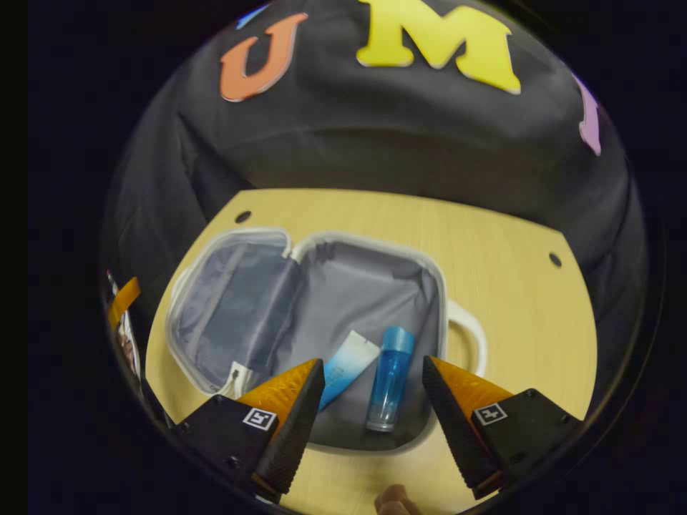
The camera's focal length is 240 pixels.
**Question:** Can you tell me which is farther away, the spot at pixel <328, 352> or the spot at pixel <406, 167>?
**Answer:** The spot at pixel <406, 167> is deeper.

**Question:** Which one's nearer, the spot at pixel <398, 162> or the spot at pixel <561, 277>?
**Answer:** The spot at pixel <561, 277>.

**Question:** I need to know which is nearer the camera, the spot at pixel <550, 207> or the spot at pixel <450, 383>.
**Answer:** The spot at pixel <450, 383> is closest.

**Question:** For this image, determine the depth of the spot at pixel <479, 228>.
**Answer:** Somewhere near 46.3 centimetres.

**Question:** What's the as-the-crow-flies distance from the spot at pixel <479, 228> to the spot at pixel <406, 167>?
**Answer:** I'd say 26.3 centimetres.

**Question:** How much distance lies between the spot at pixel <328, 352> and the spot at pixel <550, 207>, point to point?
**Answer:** It's about 73.5 centimetres.

